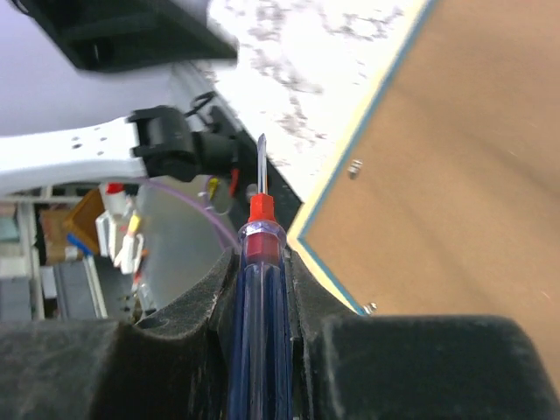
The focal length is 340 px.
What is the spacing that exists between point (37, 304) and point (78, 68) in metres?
2.19

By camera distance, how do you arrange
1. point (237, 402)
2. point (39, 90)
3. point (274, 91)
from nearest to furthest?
point (237, 402), point (274, 91), point (39, 90)

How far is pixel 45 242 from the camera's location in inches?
82.84

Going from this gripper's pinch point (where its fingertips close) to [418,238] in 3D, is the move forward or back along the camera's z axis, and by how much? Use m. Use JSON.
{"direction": "forward", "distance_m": 0.148}

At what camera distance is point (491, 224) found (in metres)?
0.25

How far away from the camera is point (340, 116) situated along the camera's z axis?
0.37m

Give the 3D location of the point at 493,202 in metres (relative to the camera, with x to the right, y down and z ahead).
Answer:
(0.156, -0.007, 0.252)

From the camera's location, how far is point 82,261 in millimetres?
2193

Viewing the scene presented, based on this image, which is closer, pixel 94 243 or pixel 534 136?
pixel 534 136

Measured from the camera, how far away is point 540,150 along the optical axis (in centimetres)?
22.9

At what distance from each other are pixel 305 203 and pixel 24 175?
1.049 ft

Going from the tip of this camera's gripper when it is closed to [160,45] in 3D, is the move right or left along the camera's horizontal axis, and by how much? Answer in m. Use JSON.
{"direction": "left", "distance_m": 0.054}

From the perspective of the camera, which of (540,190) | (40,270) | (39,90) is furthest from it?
(40,270)

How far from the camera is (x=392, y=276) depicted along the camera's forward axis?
12.50 inches

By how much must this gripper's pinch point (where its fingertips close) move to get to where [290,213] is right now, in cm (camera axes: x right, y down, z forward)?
(1.6, -1.9, 28.9)

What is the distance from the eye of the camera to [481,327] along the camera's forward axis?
0.03 m

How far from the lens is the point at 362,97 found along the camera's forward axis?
34.0 centimetres

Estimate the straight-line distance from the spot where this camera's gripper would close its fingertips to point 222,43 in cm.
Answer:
10.1

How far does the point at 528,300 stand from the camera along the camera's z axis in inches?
9.32

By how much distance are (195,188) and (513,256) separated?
0.51 m

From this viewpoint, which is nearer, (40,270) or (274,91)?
(274,91)

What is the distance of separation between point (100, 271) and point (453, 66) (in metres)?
2.42

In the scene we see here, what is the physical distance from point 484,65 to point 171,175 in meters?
0.37

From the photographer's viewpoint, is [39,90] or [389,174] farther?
[39,90]

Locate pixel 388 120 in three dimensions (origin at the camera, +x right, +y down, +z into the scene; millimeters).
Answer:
(98, -86, 318)

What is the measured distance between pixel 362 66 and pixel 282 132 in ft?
0.45

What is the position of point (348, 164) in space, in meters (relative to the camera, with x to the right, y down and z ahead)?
(0.068, -0.049, 0.354)
